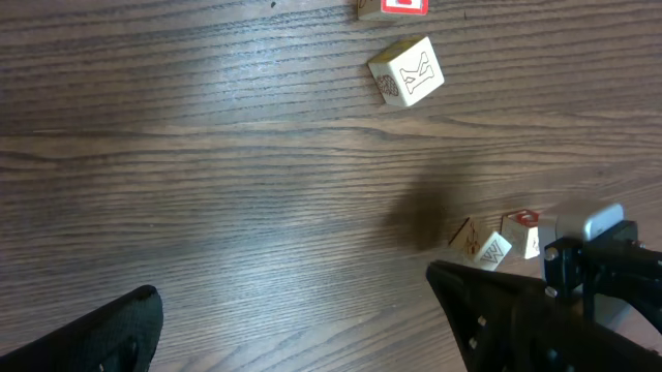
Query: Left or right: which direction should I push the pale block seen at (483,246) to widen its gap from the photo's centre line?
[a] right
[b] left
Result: [a] right
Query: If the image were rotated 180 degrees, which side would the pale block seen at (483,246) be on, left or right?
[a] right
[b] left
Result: [b] left
